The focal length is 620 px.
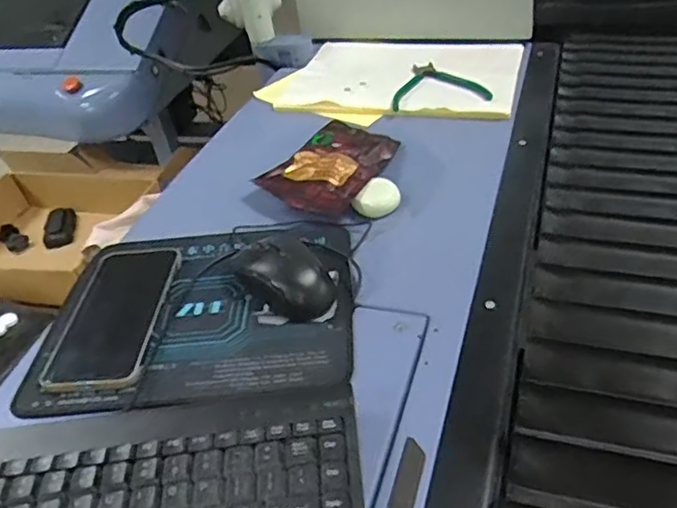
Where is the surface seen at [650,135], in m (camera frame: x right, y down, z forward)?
(0.352, -0.134, 0.690)

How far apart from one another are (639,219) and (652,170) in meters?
0.080

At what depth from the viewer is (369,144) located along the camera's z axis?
0.709 m

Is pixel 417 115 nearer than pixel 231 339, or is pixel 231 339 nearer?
pixel 231 339

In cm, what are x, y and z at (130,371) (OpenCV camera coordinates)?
(-15.8, 9.0, 47.9)

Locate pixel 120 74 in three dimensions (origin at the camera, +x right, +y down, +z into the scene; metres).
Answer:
(-0.479, -0.394, 1.379)

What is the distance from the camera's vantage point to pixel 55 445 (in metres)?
0.406

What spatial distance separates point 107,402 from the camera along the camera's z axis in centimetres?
46.0

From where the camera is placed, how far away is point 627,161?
2.112 feet

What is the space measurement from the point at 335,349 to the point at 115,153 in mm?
1526

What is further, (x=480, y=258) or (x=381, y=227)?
(x=381, y=227)

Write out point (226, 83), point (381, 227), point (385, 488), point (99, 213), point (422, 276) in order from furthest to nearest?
point (226, 83) > point (99, 213) > point (381, 227) > point (422, 276) > point (385, 488)

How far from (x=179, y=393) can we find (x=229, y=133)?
0.398m

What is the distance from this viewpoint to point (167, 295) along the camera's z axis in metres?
0.544

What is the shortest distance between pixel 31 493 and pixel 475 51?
73.5cm

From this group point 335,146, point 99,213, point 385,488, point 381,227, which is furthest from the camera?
point 99,213

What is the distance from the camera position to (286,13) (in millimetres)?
1005

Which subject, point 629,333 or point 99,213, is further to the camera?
point 99,213

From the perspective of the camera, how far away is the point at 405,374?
450mm

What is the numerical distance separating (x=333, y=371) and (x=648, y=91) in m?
0.593

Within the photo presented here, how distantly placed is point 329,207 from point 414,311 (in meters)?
0.183

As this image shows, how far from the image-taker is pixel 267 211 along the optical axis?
0.660 meters

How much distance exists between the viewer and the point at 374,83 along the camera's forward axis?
84.3 centimetres
